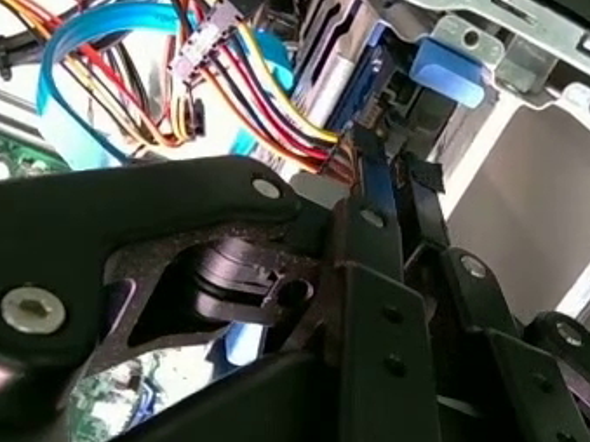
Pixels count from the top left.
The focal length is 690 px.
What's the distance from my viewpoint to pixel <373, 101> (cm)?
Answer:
Roughly 16.5 centimeters.
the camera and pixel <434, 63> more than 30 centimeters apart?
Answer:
Nope
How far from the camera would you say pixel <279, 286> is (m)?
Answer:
Close to 0.112 meters.
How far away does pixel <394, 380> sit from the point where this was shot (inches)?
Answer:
It's about 3.1 inches away.
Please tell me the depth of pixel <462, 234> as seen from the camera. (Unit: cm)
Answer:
30.2 centimeters or so.
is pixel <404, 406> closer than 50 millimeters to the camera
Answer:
Nope
